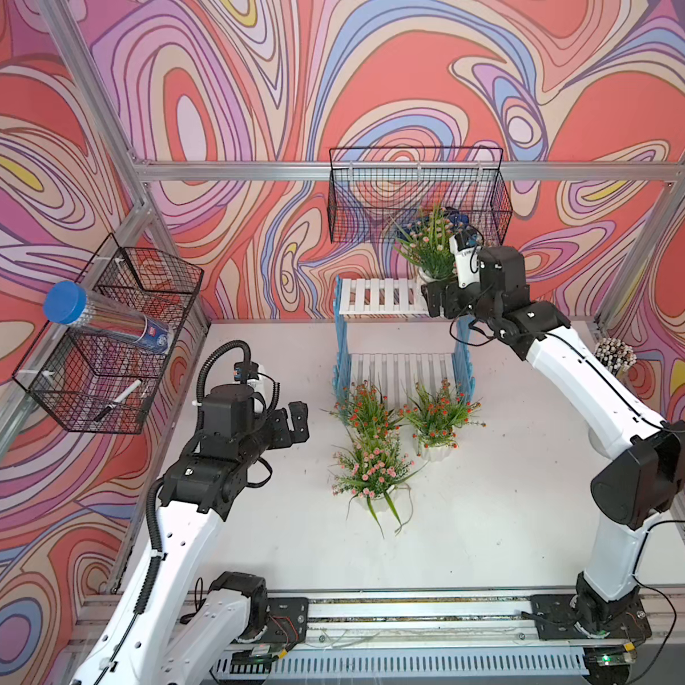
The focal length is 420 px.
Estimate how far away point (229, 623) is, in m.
0.590
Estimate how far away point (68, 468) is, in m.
0.740
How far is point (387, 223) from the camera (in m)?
1.039
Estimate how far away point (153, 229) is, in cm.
99.7
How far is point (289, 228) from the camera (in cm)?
104.4
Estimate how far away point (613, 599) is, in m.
0.631
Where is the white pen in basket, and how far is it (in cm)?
(137, 383), 76.3 cm
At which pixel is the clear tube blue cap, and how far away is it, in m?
(67, 302), 0.638 m
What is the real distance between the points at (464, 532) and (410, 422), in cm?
25.0
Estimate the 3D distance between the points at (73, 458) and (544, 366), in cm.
82.2
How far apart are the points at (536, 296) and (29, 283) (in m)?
1.144
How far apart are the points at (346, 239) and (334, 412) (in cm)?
45.5
